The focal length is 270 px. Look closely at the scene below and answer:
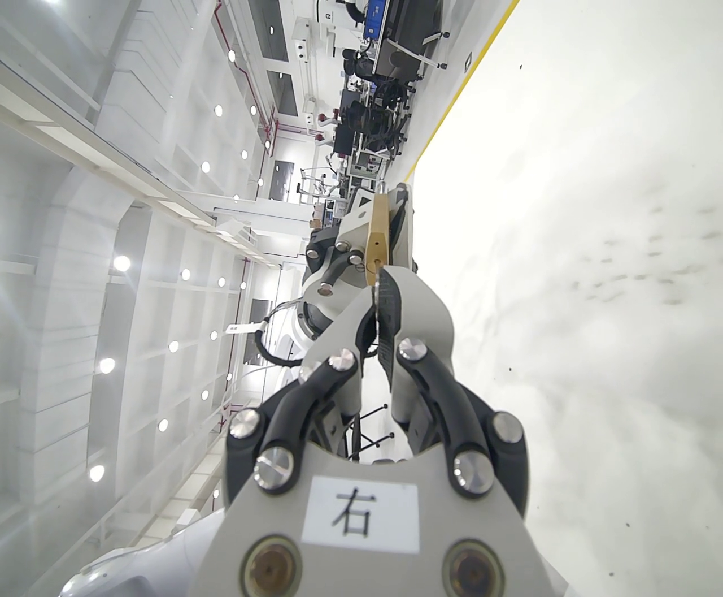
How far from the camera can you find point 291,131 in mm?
6173

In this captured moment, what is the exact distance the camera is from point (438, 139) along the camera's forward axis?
55.0 cm

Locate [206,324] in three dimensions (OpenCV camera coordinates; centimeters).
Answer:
(-318.8, 79.2, 533.4)

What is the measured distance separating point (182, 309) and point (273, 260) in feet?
8.061

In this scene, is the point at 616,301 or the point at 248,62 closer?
the point at 616,301

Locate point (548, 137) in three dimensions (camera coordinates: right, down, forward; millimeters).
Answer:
(173, -139, 247)

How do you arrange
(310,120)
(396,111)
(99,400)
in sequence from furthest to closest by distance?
(310,120)
(396,111)
(99,400)

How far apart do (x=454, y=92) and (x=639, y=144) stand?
8.977 ft

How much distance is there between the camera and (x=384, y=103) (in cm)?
421.8

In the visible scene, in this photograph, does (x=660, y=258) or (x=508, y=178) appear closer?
(x=660, y=258)

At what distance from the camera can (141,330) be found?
3.665m

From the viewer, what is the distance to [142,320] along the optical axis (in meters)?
3.656

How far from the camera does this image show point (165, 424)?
417.5 centimetres

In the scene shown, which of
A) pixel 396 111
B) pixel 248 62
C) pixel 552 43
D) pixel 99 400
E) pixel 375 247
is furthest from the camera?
pixel 248 62

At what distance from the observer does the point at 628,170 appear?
6.65 inches

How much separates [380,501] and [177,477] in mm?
6294

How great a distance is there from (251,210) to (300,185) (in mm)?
1522

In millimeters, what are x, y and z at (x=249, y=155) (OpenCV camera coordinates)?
(-2588, -2919, 5952)

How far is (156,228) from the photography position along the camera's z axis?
12.646ft

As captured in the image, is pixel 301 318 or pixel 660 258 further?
pixel 301 318

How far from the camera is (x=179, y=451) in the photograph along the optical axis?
175.73 inches

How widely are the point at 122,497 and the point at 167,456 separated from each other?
37.94 inches

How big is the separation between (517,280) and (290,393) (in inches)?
10.54
